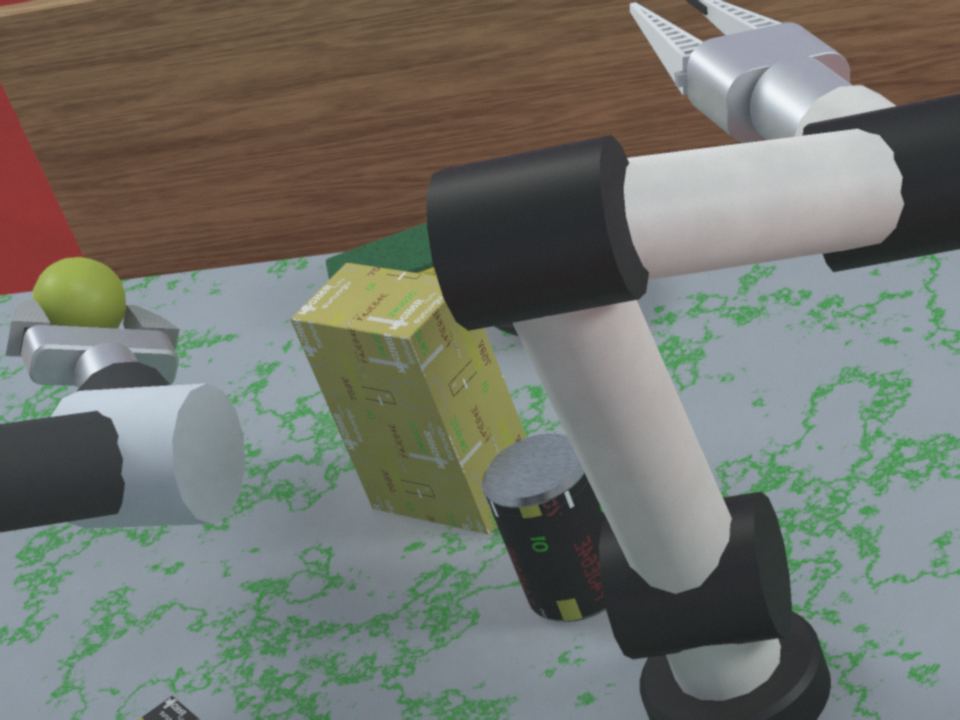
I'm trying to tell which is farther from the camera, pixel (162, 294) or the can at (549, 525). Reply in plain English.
Probably pixel (162, 294).

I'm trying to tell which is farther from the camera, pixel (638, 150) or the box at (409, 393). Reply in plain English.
Probably pixel (638, 150).

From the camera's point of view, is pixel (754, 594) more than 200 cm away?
nope

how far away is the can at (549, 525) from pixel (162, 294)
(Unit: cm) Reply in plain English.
That's roughly 68 cm.

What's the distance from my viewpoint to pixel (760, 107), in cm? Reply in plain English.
Pixel (760, 107) sits about 174 cm away.

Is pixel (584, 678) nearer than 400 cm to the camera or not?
yep

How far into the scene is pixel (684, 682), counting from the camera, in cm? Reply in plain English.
175 cm, roughly.

